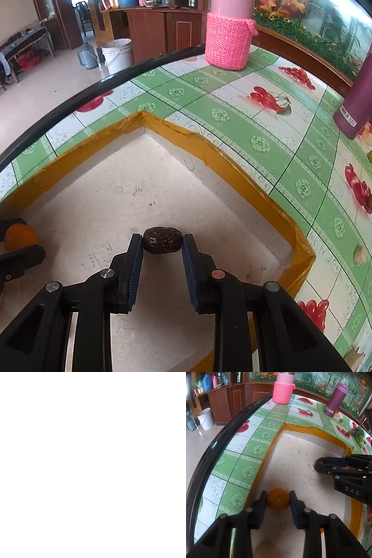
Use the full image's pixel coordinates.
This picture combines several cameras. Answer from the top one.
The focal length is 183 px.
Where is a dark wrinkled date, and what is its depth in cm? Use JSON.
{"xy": [162, 240], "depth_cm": 11.4}
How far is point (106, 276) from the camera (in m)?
0.076
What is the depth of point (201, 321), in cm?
10.6
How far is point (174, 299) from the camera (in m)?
0.115
